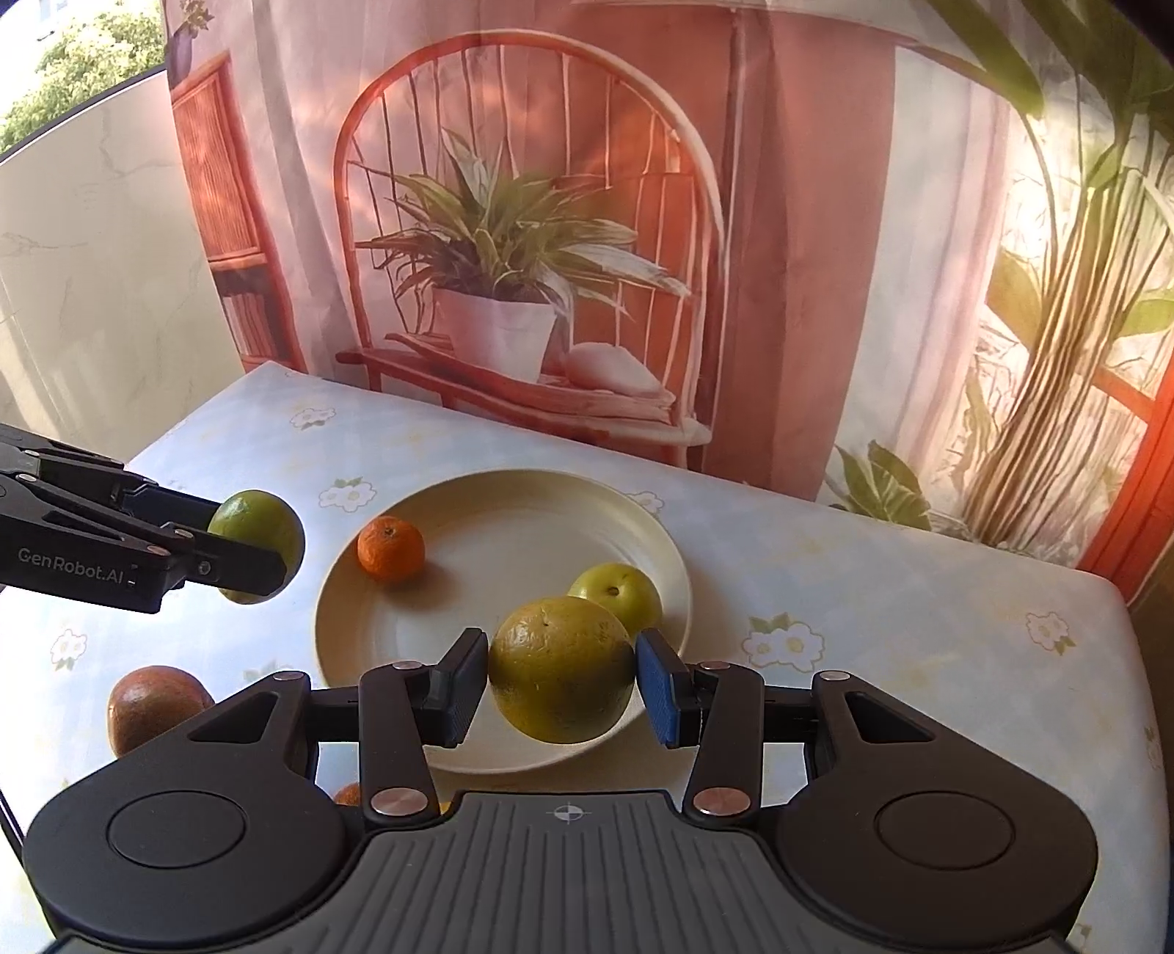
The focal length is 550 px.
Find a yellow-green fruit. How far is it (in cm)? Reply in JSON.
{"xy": [562, 668], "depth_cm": 12.5}
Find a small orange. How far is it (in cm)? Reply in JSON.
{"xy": [391, 549], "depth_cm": 29.2}
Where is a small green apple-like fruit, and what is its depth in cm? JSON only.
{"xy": [617, 591], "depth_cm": 24.8}
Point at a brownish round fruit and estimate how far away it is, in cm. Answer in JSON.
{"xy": [155, 705], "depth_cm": 19.1}
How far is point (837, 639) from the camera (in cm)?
26.7
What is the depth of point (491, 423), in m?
0.448
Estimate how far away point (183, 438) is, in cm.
47.3
